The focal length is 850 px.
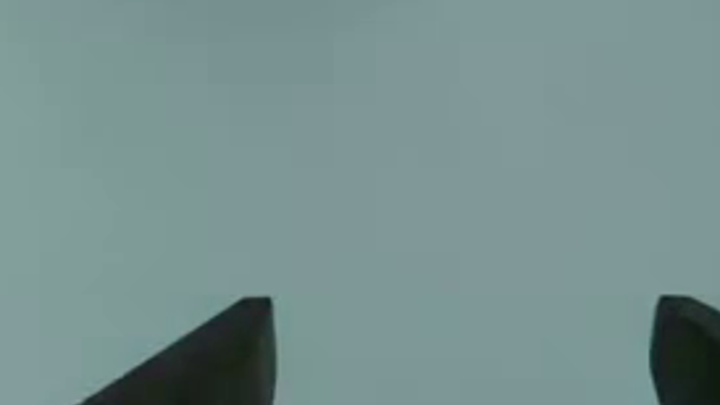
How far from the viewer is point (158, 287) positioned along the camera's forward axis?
9.33 inches

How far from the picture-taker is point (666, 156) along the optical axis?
241mm

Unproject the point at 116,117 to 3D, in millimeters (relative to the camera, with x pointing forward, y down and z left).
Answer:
(249, -25, 71)

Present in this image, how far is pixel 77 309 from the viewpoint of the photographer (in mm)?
236

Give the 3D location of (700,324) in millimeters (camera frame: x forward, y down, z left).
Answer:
(93, 13, -38)

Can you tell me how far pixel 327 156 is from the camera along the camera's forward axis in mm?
244

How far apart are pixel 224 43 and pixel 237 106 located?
0.067 ft

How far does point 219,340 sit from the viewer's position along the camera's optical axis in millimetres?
91

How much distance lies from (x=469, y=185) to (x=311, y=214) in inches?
1.78

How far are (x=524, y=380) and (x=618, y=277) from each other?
39mm

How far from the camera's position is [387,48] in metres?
0.25

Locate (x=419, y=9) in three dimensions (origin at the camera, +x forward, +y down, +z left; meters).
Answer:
(0.254, -0.058, -0.018)

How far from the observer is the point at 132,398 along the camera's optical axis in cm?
7.6

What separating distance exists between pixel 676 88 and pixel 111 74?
166mm

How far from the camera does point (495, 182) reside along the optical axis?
24.1 centimetres

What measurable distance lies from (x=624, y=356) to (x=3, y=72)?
0.642 ft

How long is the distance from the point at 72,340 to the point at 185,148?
6.1 cm

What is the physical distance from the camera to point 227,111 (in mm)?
248
